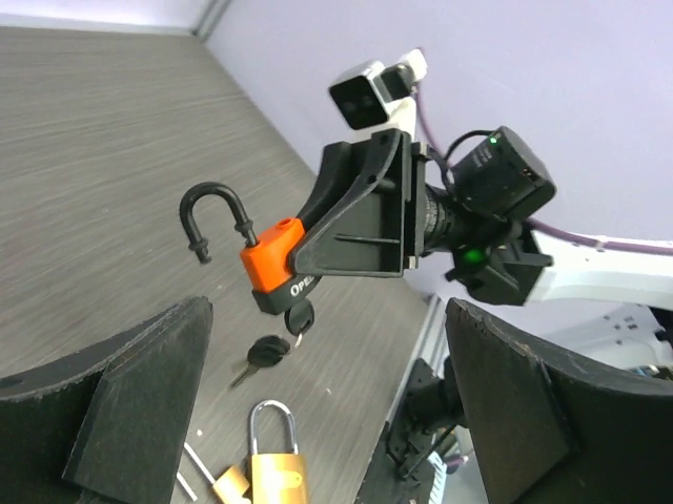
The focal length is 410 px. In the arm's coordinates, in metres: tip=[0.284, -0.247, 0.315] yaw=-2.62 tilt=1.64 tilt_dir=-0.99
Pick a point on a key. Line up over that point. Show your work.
Key: pixel (269, 349)
Spot straight below the gripper: (81, 494)
Gap right in the picture ≈ 0.039 m
Gap up in the picture ≈ 0.050 m
Picture right, in the arm's axes = (cos(yaw), sin(yaw)) = (cos(-2.62), sin(-2.62)) = (-0.867, -0.498)
Picture up, in the arm's axes = (-sin(yaw), cos(yaw)) = (0.498, -0.867)
Move = gap right × picture right + gap up × picture up = 0.039 × (-0.867, -0.498) + 0.050 × (0.498, -0.867) = (-0.009, -0.063) m
Target = tip + move = (0.284, -0.247) + (-0.009, -0.063) = (0.275, -0.310) m
Length of the move = √((-0.009)² + (-0.063)²) = 0.064 m
Lined up before the move (within 0.02 m)? 0.064 ≥ 0.02, so no
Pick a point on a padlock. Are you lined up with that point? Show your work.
Padlock: pixel (277, 473)
Spot straight below the gripper: (81, 494)
Gap right in the picture ≈ 0.164 m
Gap up in the picture ≈ 0.043 m
Picture right, in the arm's axes = (cos(yaw), sin(yaw)) = (cos(-2.62), sin(-2.62)) = (-0.867, -0.498)
Picture up, in the arm's axes = (-sin(yaw), cos(yaw)) = (0.498, -0.867)
Move = gap right × picture right + gap up × picture up = 0.164 × (-0.867, -0.498) + 0.043 × (0.498, -0.867) = (-0.121, -0.119) m
Target = tip + move = (0.284, -0.247) + (-0.121, -0.119) = (0.163, -0.366) m
Length of the move = √((-0.121)² + (-0.119)²) = 0.170 m
Lined up (within 0.02 m)? 0.170 ≥ 0.02, so no
